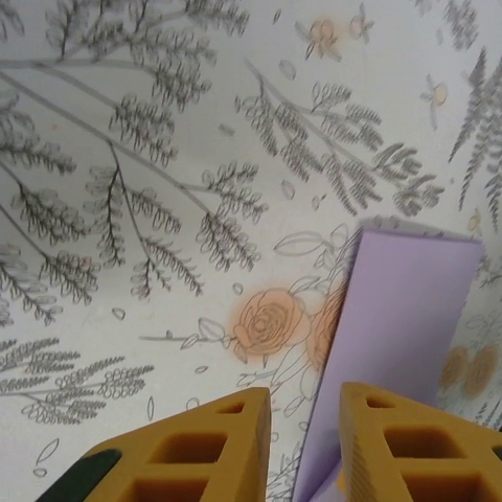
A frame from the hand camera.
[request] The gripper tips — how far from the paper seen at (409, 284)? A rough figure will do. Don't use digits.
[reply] eleven centimetres
